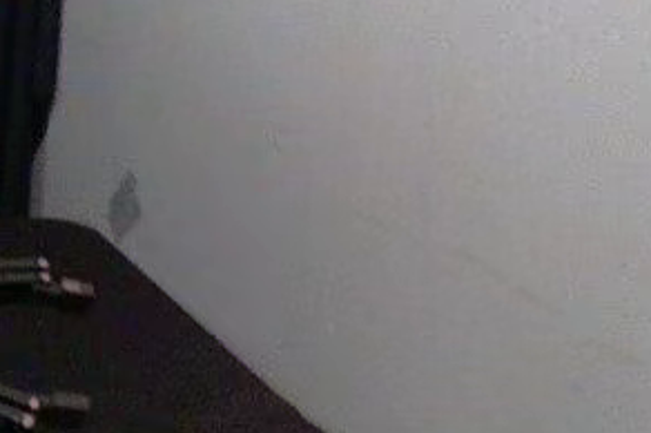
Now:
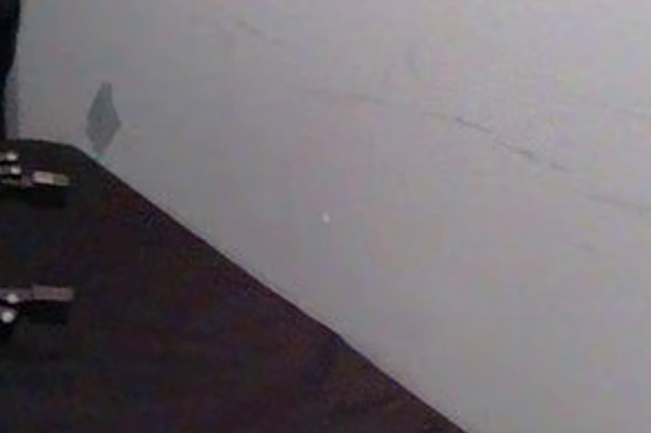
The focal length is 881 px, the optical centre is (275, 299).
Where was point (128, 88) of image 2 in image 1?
[152, 181]
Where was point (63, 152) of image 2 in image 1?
[86, 243]
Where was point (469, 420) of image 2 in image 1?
out of view
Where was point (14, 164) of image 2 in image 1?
[45, 270]
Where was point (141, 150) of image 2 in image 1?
[160, 241]
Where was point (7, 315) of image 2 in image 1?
[28, 420]
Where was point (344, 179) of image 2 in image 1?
[351, 294]
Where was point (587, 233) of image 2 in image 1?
[576, 374]
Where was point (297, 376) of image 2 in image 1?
out of view
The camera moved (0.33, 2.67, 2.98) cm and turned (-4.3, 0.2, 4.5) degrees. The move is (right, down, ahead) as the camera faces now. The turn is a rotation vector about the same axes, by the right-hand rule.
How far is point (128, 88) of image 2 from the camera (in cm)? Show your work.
Same point in image 1: (152, 181)
Lens distortion: small
With the camera's turn undone = (152, 181) rotated by (4.3, -0.2, -4.5) degrees = (136, 123)
Shift in y = 123 - 88 = 35 px
Pixels from centre = 123 - 299 = -176 px
Depth = (focal length * move down - pixels from centre * move ahead) / shift = (881 * 2.67 - (-176) * 2.98) / 35 = (2352.27 - (-524.48)) / 35 = 2876.75 / 35 = 82.2 cm
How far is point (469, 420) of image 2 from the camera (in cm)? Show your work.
Same point in image 1: out of view, so can't triangulate
Estimated depth ≈ 56.0 cm
